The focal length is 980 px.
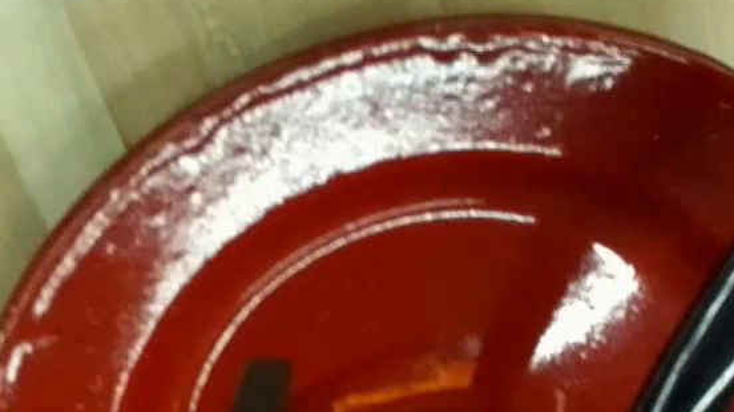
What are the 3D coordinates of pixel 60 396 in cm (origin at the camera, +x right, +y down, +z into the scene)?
(-7.7, 4.8, 24.2)

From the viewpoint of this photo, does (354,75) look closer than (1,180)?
Yes

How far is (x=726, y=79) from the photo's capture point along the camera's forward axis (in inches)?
8.87

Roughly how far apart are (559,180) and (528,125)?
1.9 centimetres

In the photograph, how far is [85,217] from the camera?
224mm

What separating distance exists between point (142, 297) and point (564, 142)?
0.356ft

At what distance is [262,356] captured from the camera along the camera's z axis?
257 millimetres

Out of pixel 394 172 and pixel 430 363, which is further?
pixel 430 363

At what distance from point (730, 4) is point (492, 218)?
0.262ft

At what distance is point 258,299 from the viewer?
0.252 meters

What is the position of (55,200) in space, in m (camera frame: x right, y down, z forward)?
(-0.079, -0.001, 0.249)

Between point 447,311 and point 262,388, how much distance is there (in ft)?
0.404

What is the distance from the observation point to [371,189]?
24.2 centimetres

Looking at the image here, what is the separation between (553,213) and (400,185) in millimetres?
41

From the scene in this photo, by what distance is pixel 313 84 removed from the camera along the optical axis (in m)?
0.220

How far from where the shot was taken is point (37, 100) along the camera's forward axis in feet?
0.792

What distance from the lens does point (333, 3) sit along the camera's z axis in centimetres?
24.1

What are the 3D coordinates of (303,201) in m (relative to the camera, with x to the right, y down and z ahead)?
(-0.015, -0.001, 0.237)

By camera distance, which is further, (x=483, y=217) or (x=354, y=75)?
(x=483, y=217)

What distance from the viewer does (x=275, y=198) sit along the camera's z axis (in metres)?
0.235

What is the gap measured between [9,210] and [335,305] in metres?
0.086
